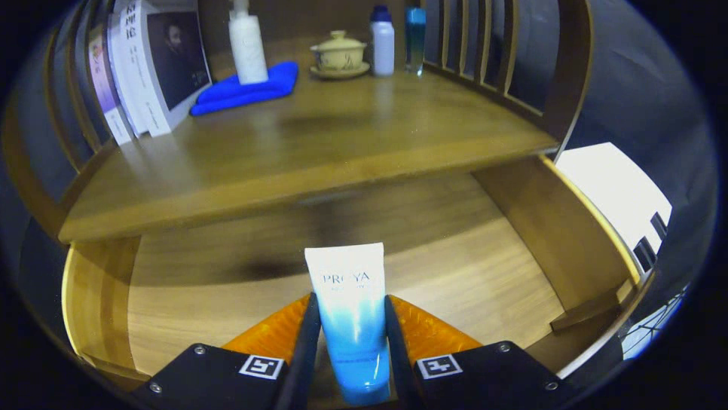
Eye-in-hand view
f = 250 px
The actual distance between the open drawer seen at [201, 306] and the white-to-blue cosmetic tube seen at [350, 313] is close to 164 mm.
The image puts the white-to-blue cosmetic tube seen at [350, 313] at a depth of 125 mm.
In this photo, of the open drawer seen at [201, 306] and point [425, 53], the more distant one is point [425, 53].
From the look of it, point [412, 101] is 241 mm from the camera.
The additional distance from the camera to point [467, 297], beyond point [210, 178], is 51 mm.
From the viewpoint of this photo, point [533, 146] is 177 mm away.
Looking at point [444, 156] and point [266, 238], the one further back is point [266, 238].
